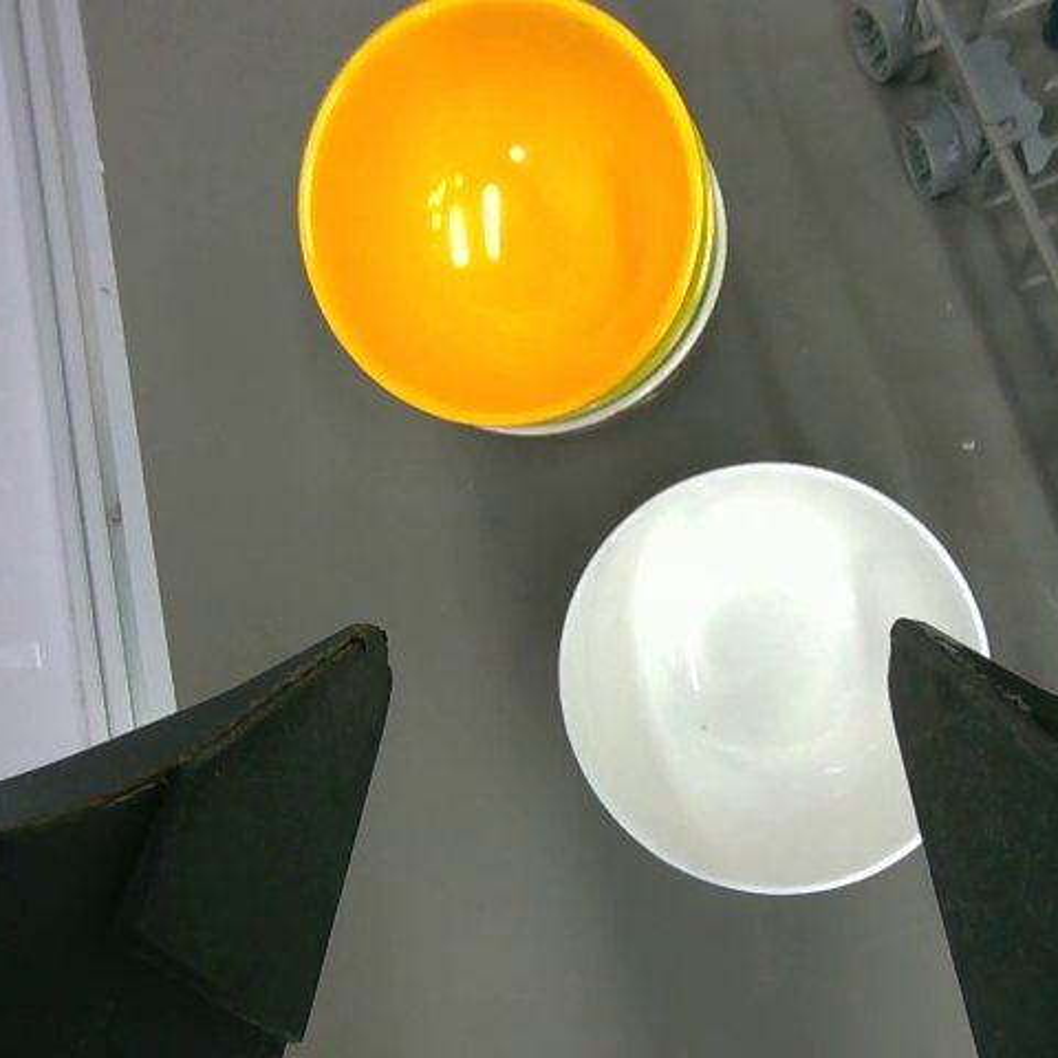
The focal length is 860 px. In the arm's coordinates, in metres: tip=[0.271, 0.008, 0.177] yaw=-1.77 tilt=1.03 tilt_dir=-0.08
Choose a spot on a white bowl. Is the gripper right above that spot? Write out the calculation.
White bowl: pixel (772, 673)
Going straight down, the gripper lands at: (721, 648)
Offset right in the picture ≈ 0.017 m
Offset up in the picture ≈ -0.009 m
Picture right, in the arm's axes = (cos(yaw), sin(yaw)) = (cos(-1.77), sin(-1.77)) = (-0.198, -0.980)
Picture up, in the arm's axes = (-sin(yaw), cos(yaw)) = (0.980, -0.198)
Move = offset right · picture right + offset up · picture up = 0.017 · (-0.198, -0.980) + (-0.009) · (0.980, -0.198) = (-0.012, -0.015) m
Target = tip + move = (0.271, 0.008) + (-0.012, -0.015) = (0.259, -0.007) m
Distance to move = √((-0.012)² + (-0.015)²) = 0.019 m
Lined up (within 0.02 m)? 0.019 < 0.02, so yes
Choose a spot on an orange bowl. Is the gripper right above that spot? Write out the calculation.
Orange bowl: pixel (503, 203)
Going straight down, the gripper lands at: (721, 648)
Offset right in the picture ≈ -0.054 m
Offset up in the picture ≈ 0.128 m
Picture right, in the arm's axes = (cos(yaw), sin(yaw)) = (cos(-1.77), sin(-1.77)) = (-0.198, -0.980)
Picture up, in the arm's axes = (-sin(yaw), cos(yaw)) = (0.980, -0.198)
Move = offset right · picture right + offset up · picture up = -0.054 · (-0.198, -0.980) + 0.128 · (0.980, -0.198) = (0.136, 0.028) m
Target = tip + move = (0.271, 0.008) + (0.136, 0.028) = (0.407, 0.036) m
Distance to move = √(0.136² + 0.028²) = 0.139 m
Lined up (within 0.02 m)? 0.139 ≥ 0.02, so no
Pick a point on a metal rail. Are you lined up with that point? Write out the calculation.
Metal rail: pixel (67, 375)
Going straight down, the gripper lands at: (721, 648)
Offset right in the picture ≈ -0.304 m
Offset up in the picture ≈ 0.125 m
Picture right, in the arm's axes = (cos(yaw), sin(yaw)) = (cos(-1.77), sin(-1.77)) = (-0.198, -0.980)
Picture up, in the arm's axes = (-sin(yaw), cos(yaw)) = (0.980, -0.198)
Move = offset right · picture right + offset up · picture up = -0.304 · (-0.198, -0.980) + 0.125 · (0.980, -0.198) = (0.183, 0.273) m
Target = tip + move = (0.271, 0.008) + (0.183, 0.273) = (0.454, 0.281) m
Distance to move = √(0.183² + 0.273²) = 0.329 m
Lined up (within 0.02 m)? 0.329 ≥ 0.02, so no
